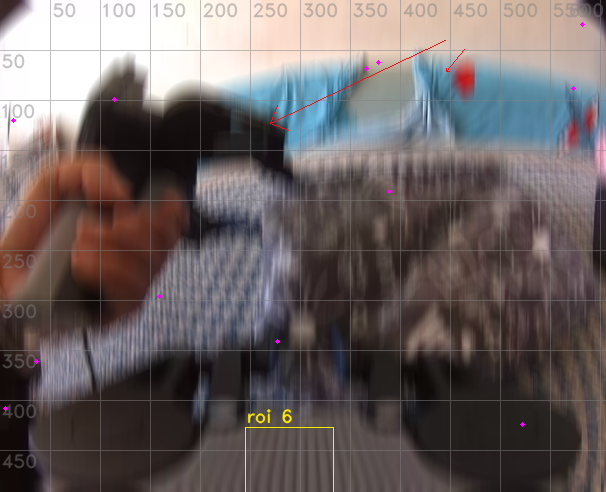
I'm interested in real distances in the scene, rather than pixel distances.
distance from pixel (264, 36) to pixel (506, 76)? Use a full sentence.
The segment joining pixel (264, 36) and pixel (506, 76) has a length of 500 mm.
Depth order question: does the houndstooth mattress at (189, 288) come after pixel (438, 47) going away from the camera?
no
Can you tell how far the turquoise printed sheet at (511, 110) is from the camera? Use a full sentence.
The estimated depth of the turquoise printed sheet at (511, 110) from the camera is 368 mm.
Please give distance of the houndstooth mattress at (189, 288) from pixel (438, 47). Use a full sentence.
The distance of the houndstooth mattress at (189, 288) from pixel (438, 47) is about 633 mm.
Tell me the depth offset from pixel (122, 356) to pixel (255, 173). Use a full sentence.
In this image, pixel (255, 173) is behind pixel (122, 356) by roughly 255 mm.
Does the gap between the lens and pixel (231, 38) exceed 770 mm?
no
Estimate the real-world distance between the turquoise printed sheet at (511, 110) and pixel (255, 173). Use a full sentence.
The 3D distance between the turquoise printed sheet at (511, 110) and pixel (255, 173) comes to 517 mm.
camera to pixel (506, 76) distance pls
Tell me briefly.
The scene depth at pixel (506, 76) is 348 mm.
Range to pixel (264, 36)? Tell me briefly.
Measured from the camera, pixel (264, 36) is 452 mm away.
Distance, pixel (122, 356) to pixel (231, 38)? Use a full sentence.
Measured point to point, pixel (122, 356) and pixel (231, 38) are 629 mm apart.
